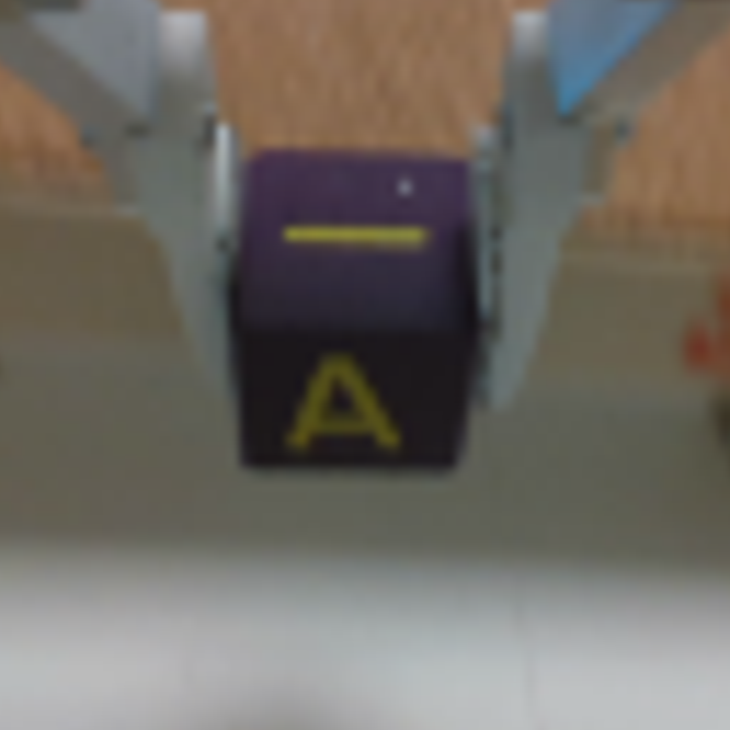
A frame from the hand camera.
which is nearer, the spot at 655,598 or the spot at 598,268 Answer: The spot at 598,268
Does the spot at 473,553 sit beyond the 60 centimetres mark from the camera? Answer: No
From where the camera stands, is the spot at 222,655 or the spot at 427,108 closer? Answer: The spot at 427,108
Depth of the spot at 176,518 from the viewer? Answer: 30.4 centimetres
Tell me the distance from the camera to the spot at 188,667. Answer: 27.8 centimetres
